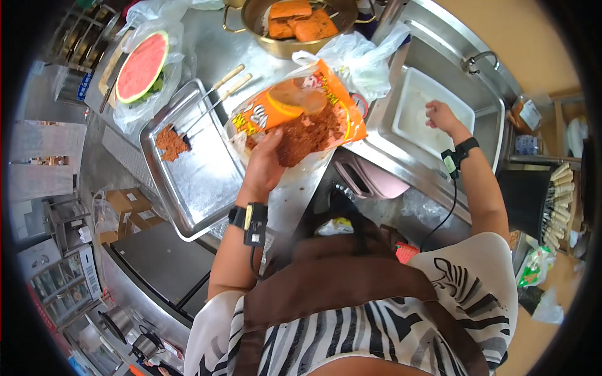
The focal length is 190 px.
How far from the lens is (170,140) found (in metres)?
0.462

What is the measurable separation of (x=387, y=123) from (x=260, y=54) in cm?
50.5

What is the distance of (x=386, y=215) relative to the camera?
1.254 m

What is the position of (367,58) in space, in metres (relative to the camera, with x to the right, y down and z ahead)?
(0.154, -0.292, 0.370)

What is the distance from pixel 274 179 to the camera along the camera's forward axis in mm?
355

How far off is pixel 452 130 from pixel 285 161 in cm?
37.7

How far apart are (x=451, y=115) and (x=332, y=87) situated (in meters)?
0.288

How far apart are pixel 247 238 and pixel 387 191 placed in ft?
2.173

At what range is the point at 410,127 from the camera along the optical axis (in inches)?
24.49

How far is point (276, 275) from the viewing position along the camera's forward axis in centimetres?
23.7

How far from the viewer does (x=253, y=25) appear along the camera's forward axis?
428 mm

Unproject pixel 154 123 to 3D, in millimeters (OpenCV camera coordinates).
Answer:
(-469, -183, 457)

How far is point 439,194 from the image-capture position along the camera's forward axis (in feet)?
1.543

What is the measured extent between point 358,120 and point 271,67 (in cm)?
27.4

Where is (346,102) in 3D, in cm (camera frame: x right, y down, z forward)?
(9.9, -17.9, 40.0)

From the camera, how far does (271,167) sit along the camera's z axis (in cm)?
34.6

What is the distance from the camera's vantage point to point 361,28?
390 millimetres

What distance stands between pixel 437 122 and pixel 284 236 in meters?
0.484

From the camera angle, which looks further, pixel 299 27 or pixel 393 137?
pixel 393 137
